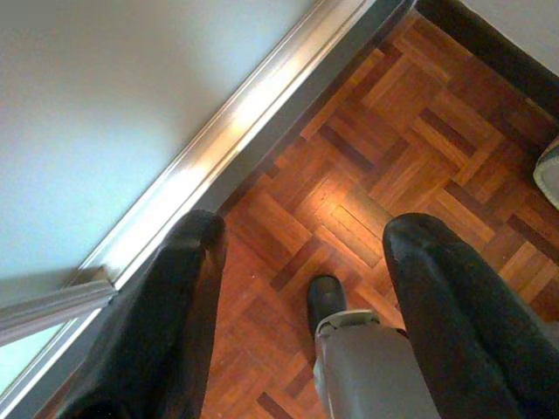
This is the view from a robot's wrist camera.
which of the spot at (238, 240) and the spot at (260, 127) does the camera see from farther away
spot at (238, 240)
How much distance separates the camera from the spot at (315, 65)? In mm, please. No need to be exact.
564
what is distance of the spot at (530, 300) to the camera
In mm, please. No need to be exact.
629
Give an estimate of the distance between the spot at (530, 300) and the spot at (371, 197). In mm, please. No need to be exact.
334
I want to know how far the spot at (260, 127) is from the spot at (435, 165). In mm, please. No need to be exact.
335
How far is the spot at (315, 65) away from the spot at (238, 240)? In mm, please. No need to be exact.
328
Let me know the depth of the spot at (541, 204). In mm, please. No need to be exact.
638
